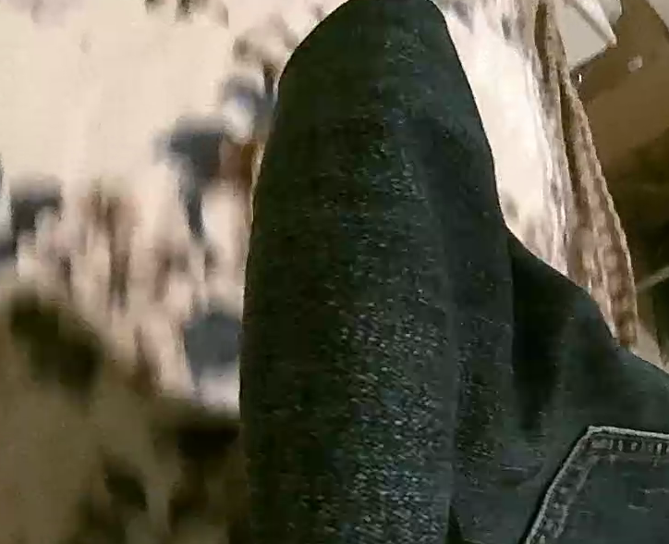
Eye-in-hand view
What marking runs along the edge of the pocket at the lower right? lines of lighter stitching
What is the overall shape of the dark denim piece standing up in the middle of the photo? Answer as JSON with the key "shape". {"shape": "long with a rounded top"}
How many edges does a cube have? twelve edges
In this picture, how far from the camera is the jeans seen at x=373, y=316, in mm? 97
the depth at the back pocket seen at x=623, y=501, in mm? 186
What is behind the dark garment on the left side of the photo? cream fabric with dark and brown patches
